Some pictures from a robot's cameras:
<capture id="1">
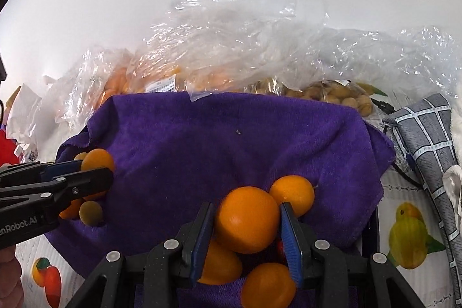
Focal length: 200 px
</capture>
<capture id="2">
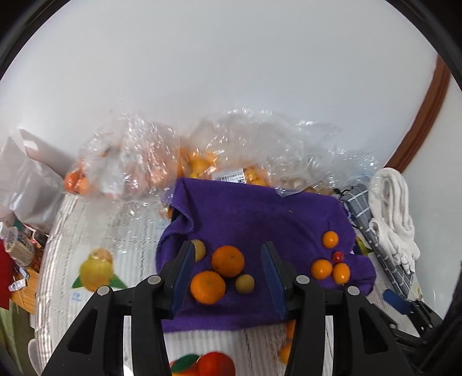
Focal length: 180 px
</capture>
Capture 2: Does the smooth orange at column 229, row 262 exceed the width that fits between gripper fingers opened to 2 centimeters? yes
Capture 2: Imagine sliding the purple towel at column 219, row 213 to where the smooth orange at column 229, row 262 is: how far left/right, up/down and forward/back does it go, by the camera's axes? right: 1.5 centimeters / down: 5.2 centimeters / back: 8.0 centimeters
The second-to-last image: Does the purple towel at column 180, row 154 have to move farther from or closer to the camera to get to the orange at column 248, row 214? closer
